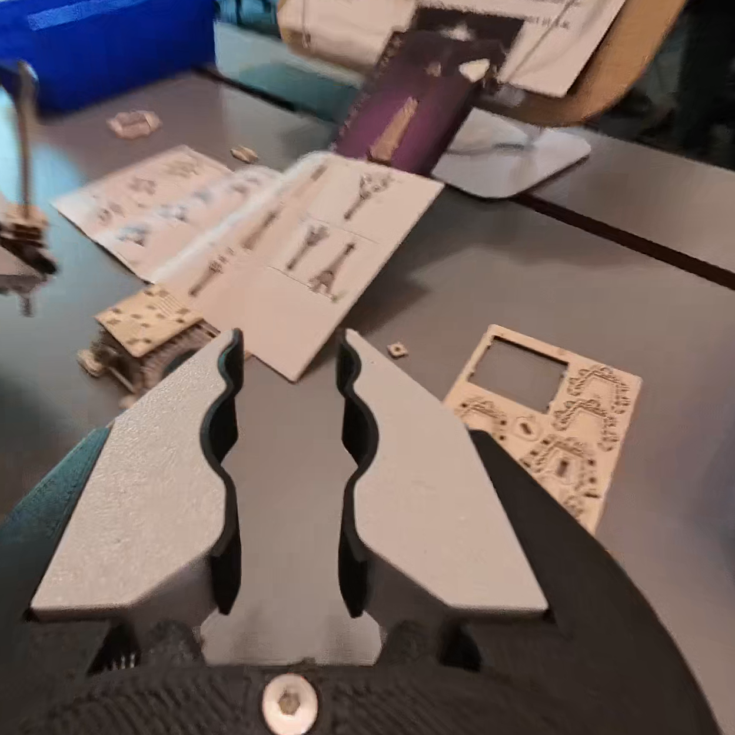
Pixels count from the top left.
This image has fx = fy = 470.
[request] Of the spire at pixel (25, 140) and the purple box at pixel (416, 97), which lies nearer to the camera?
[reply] the spire
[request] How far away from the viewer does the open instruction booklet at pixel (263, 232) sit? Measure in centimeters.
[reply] 34.5 centimeters
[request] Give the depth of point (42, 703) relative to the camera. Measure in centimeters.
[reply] 4.4 centimeters
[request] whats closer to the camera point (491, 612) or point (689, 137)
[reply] point (491, 612)
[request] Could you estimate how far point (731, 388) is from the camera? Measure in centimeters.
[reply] 31.8 centimeters
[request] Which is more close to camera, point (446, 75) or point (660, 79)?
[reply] point (446, 75)
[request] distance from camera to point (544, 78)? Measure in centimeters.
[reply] 33.8 centimeters
